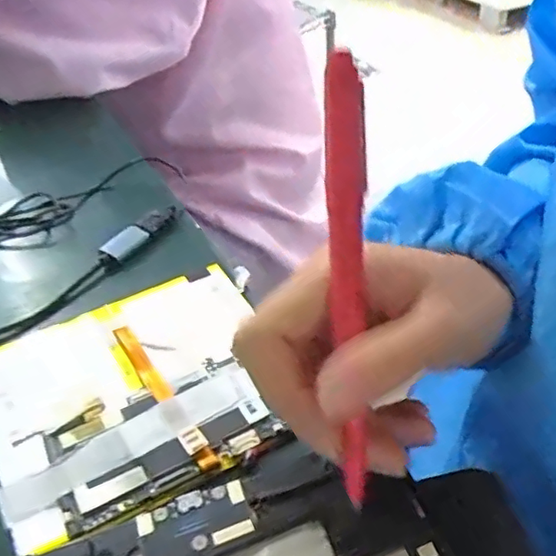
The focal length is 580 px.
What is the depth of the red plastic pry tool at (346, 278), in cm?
17.1
